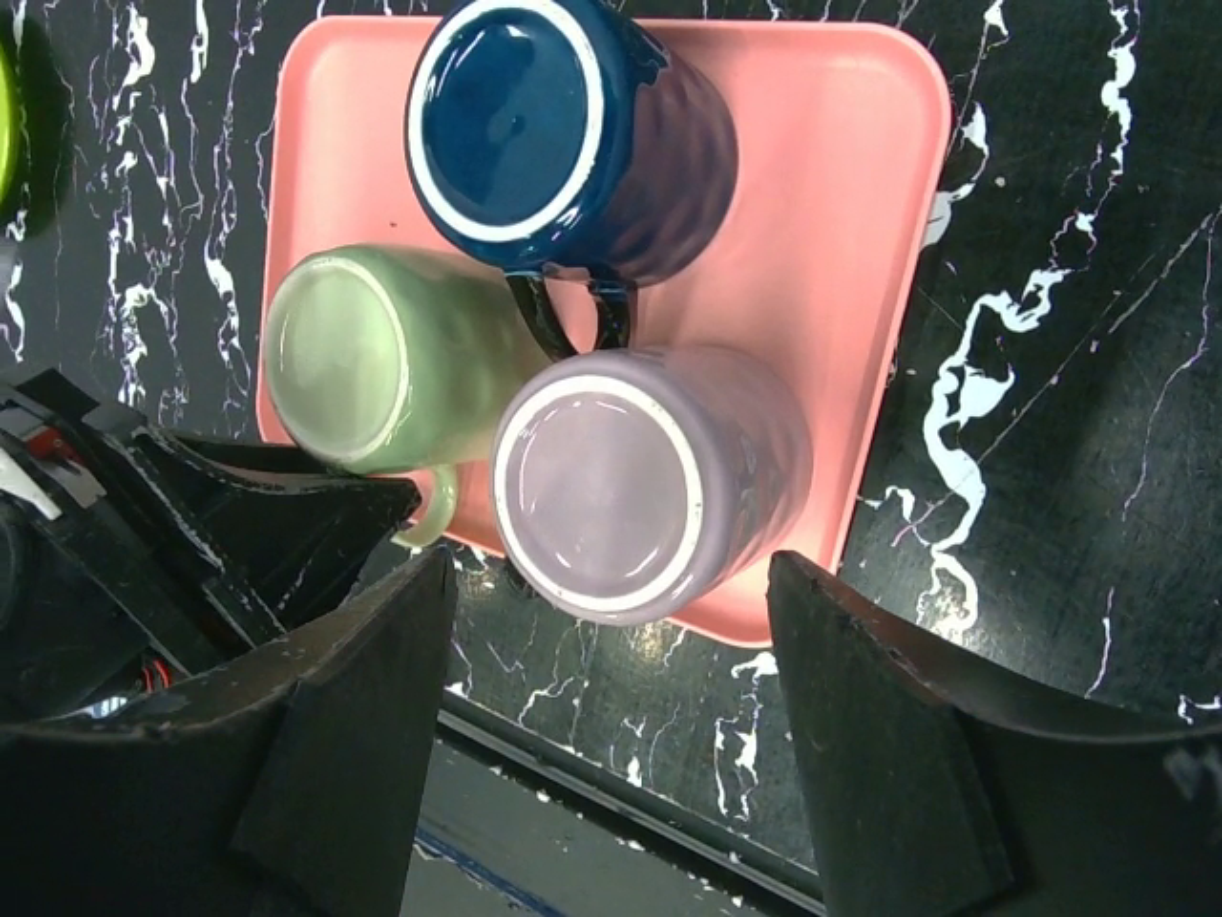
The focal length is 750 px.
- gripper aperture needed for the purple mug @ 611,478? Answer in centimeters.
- 7.8 cm
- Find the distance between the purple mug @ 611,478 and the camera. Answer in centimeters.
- 21.9 cm
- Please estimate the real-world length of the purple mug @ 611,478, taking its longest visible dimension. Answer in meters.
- 0.111 m
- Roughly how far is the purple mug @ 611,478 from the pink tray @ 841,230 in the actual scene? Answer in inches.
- 4.9 in
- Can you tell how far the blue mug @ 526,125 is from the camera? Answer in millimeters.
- 218 mm
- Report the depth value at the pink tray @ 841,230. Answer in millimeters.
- 260 mm
